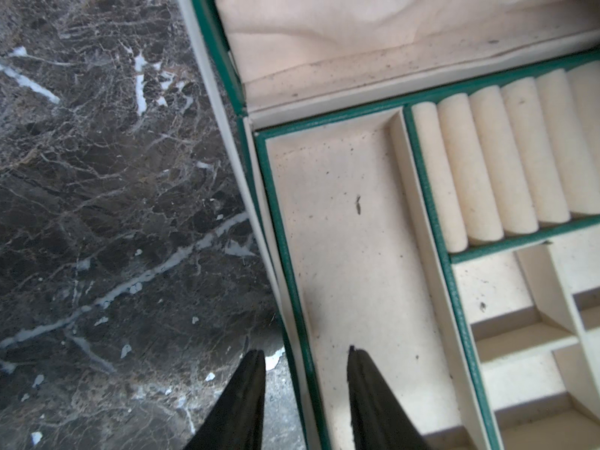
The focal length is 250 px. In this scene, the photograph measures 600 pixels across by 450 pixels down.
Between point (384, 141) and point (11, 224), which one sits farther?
point (11, 224)

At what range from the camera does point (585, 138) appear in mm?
106

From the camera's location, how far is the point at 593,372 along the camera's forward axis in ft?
0.349

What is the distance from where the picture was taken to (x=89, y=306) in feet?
0.533

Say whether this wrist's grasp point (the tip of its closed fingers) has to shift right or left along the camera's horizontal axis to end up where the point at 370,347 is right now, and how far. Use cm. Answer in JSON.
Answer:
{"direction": "right", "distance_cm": 3.5}

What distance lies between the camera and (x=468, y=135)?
0.108 meters

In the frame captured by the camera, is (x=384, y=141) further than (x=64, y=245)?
No

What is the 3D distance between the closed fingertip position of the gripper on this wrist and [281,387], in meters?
0.080

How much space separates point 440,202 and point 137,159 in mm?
180

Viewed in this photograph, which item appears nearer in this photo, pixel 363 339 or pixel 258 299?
pixel 363 339

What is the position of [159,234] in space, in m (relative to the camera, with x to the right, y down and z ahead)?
(-0.090, 0.006, 0.164)

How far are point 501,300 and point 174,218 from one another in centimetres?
19.0

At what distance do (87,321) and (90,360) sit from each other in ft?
0.074

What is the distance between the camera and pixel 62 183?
0.543ft

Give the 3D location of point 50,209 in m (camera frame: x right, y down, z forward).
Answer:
(-0.160, -0.009, 0.165)

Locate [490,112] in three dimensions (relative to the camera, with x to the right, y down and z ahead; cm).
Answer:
(8.4, -4.6, 10.8)

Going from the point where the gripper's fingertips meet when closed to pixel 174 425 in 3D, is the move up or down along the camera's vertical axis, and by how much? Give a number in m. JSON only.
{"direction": "down", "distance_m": 0.067}

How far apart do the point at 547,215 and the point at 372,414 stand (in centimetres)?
11.1

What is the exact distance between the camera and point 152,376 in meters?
0.160

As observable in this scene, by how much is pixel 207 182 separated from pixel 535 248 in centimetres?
18.0

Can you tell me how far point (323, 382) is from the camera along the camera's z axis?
134 millimetres

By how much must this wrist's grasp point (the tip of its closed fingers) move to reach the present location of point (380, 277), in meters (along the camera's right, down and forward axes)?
(0.041, -0.022, 0.038)

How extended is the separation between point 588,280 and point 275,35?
17.2 cm

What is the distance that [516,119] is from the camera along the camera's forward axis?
10.8cm

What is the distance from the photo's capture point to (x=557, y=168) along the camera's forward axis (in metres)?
0.108
